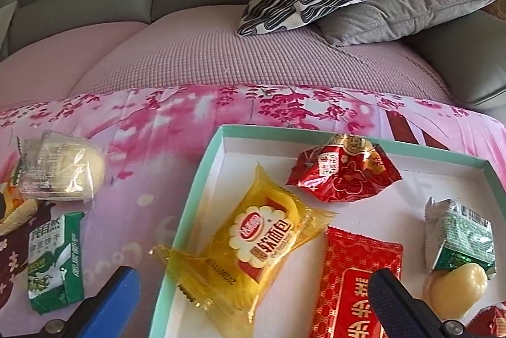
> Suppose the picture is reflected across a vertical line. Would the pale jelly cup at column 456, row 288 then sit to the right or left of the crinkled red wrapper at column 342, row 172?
left
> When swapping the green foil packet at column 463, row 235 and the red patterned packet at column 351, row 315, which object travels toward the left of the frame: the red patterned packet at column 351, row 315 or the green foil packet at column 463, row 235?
the green foil packet
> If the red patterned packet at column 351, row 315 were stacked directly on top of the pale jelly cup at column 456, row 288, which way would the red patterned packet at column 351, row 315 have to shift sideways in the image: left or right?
right
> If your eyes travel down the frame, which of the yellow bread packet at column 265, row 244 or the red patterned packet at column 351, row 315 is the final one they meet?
the red patterned packet
